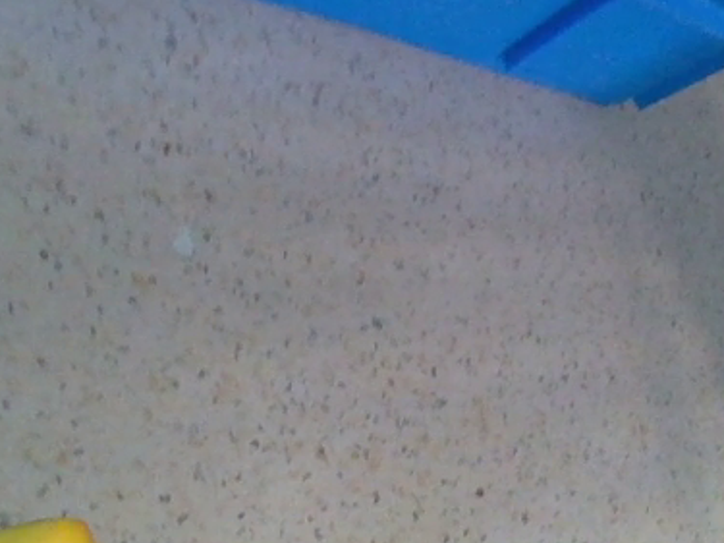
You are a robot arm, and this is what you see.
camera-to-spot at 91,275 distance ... 22 centimetres
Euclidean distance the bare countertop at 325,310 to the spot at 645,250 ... 20 centimetres
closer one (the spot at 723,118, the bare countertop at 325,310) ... The bare countertop at 325,310
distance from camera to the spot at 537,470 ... 29 centimetres
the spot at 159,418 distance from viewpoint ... 22 centimetres
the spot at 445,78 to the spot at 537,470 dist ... 17 centimetres
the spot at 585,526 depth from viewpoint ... 30 centimetres
